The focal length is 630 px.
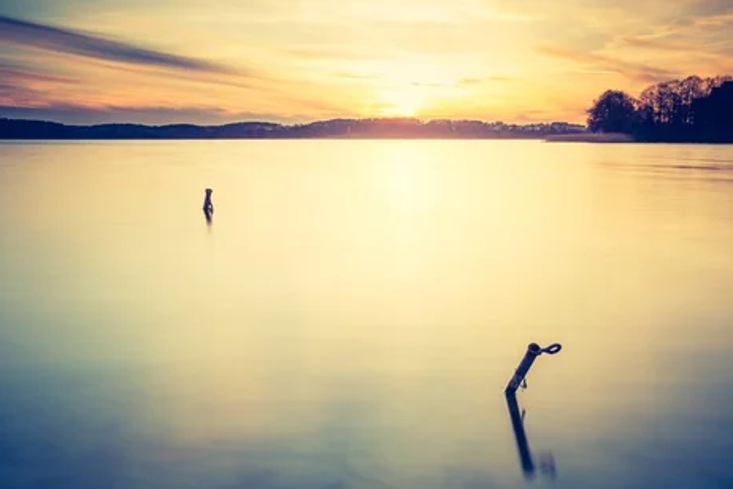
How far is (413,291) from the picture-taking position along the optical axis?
71.7ft

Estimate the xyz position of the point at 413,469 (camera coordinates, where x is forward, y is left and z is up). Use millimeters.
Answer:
(9350, -698, -3361)

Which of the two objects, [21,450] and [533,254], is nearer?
[21,450]

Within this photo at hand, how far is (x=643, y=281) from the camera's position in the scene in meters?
22.8

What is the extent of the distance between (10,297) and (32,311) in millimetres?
2443

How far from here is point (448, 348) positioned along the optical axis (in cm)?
1535

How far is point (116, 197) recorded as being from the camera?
5421 centimetres

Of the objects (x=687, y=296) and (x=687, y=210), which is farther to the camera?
(x=687, y=210)

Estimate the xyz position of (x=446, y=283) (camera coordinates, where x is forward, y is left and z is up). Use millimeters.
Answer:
(23132, -2926, -1432)

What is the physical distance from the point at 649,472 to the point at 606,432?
1372 millimetres

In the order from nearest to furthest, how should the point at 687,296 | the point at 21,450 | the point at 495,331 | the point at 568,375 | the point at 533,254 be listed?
1. the point at 21,450
2. the point at 568,375
3. the point at 495,331
4. the point at 687,296
5. the point at 533,254

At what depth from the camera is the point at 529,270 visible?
83.3ft

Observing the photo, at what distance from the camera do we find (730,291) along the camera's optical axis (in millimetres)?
21227

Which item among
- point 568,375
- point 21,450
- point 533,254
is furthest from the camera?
point 533,254

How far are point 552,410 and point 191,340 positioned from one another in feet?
29.9

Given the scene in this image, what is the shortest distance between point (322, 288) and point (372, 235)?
565 inches

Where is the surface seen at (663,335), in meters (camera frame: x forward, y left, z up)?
(16.17, -7.57, -2.33)

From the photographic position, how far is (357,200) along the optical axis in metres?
58.6

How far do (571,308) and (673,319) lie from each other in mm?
2769

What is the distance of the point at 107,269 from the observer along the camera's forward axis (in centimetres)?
2534

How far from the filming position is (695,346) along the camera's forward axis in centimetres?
1517

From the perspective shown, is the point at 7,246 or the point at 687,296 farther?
the point at 7,246

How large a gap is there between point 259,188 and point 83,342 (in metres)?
53.1
